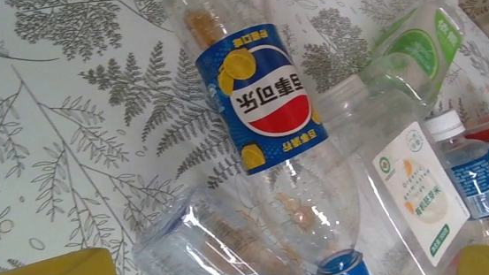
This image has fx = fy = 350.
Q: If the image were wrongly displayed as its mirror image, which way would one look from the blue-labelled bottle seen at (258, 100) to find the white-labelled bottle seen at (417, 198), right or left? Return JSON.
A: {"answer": "left"}
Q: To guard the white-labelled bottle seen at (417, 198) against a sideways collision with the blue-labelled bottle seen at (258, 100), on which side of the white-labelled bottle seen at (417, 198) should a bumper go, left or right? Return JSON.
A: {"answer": "left"}
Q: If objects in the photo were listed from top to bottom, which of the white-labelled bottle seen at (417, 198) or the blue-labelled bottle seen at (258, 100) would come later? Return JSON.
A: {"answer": "the white-labelled bottle"}
